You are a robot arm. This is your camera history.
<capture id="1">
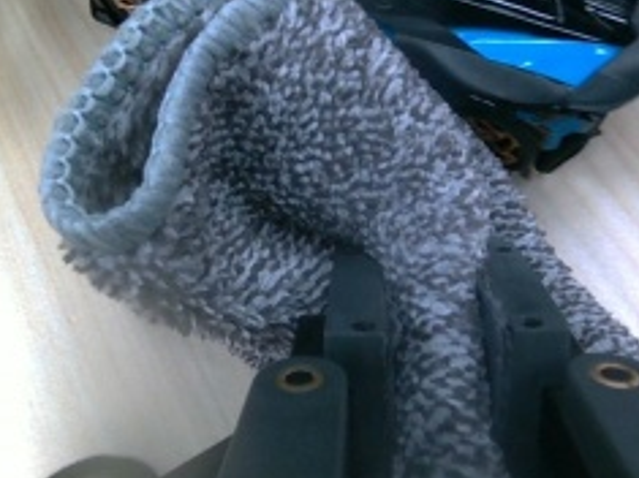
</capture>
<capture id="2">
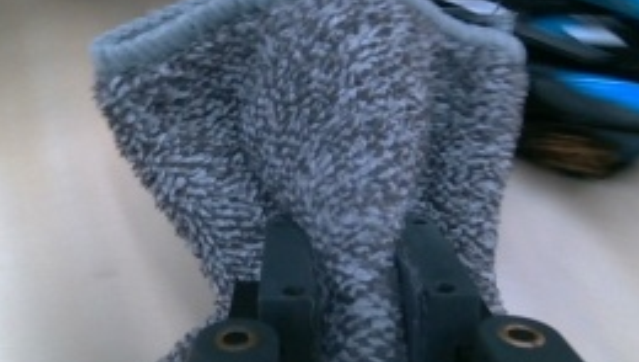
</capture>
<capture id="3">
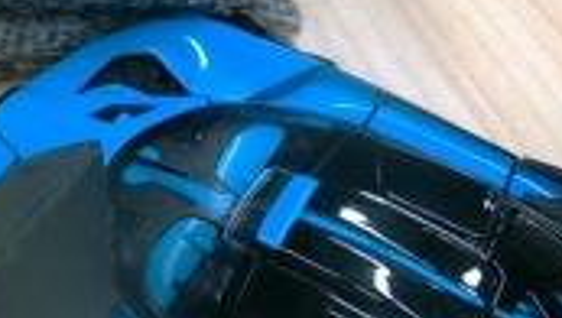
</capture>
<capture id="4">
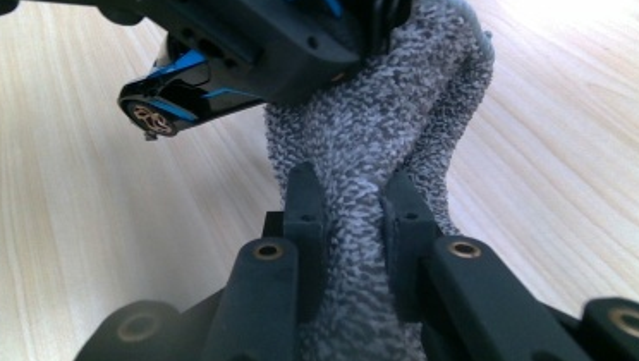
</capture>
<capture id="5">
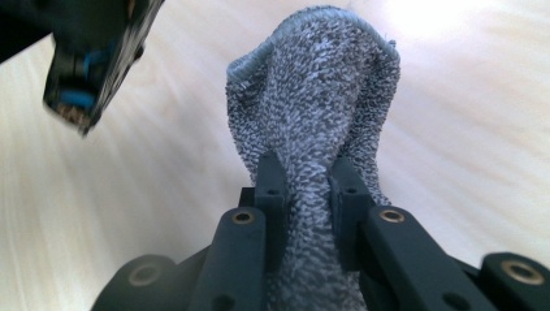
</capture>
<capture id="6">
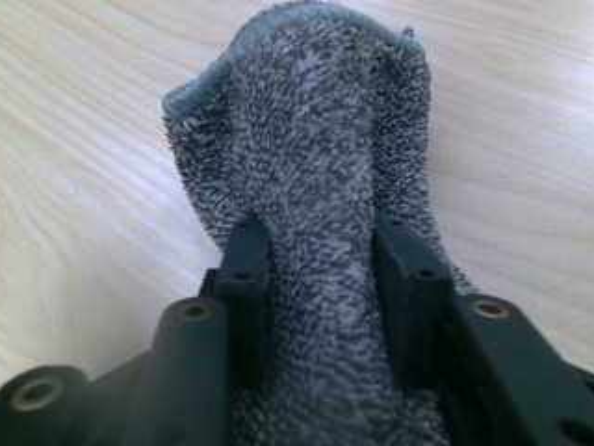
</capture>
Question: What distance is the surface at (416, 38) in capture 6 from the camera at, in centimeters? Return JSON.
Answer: {"answer_cm": 17.8}

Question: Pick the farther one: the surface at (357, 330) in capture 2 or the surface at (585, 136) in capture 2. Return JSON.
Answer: {"answer": "surface at (585, 136) in capture 2"}

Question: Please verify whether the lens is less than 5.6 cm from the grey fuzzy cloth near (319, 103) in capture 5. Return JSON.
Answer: {"answer": false}

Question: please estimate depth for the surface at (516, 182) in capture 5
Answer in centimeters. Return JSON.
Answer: {"answer_cm": 16.5}

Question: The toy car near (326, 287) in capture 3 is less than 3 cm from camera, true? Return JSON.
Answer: {"answer": false}

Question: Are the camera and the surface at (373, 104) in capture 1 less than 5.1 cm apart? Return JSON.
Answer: {"answer": false}

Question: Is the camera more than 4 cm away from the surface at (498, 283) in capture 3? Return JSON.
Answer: {"answer": true}

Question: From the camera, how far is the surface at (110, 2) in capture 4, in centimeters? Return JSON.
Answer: {"answer_cm": 6.9}

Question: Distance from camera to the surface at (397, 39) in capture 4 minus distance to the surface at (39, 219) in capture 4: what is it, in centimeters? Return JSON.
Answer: {"answer_cm": -13.7}

